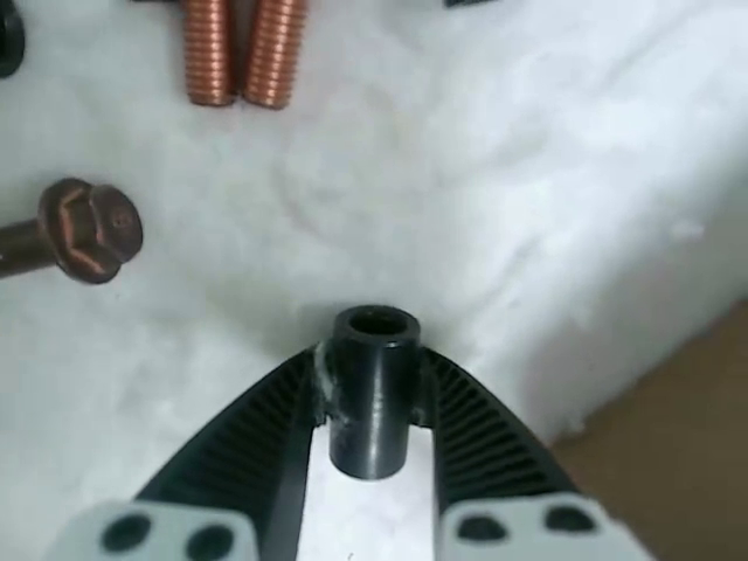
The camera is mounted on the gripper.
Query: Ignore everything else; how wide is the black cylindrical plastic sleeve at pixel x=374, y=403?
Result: About 1.9 cm.
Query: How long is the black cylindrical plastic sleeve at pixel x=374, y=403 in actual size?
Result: About 4.1 cm.
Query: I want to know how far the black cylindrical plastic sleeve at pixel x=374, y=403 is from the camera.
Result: About 11.8 cm.
